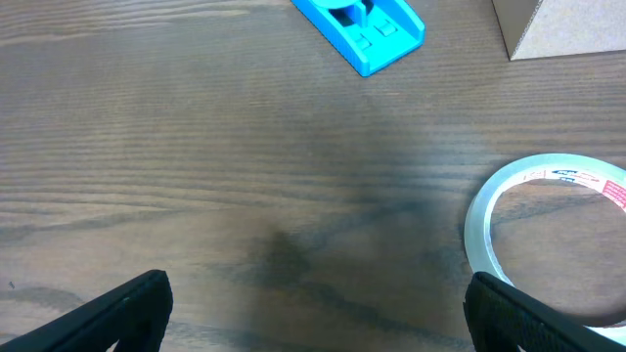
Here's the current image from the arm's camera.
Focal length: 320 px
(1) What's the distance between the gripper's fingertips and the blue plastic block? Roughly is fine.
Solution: 0.20 m
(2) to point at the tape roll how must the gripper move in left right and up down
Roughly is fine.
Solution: right: 0.14 m / up: 0.00 m
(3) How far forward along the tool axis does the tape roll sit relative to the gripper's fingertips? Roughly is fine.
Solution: 0.08 m
